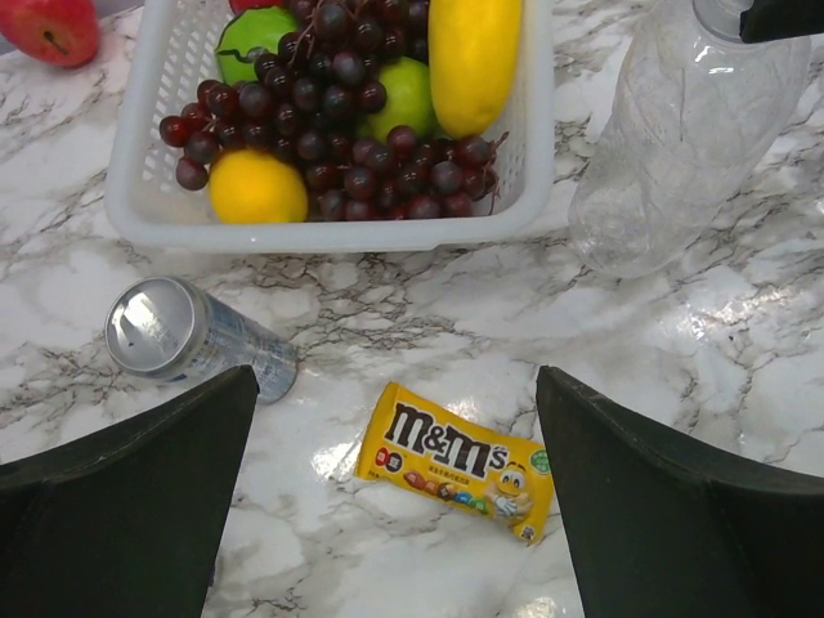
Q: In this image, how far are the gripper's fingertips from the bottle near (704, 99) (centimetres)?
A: 14.4 centimetres
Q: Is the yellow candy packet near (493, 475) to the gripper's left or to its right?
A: right
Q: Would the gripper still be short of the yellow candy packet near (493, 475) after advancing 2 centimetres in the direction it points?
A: yes
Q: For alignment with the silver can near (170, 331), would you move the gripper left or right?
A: left
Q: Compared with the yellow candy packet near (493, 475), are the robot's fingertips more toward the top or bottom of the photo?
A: top
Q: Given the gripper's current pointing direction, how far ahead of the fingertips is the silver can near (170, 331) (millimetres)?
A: 64 millimetres
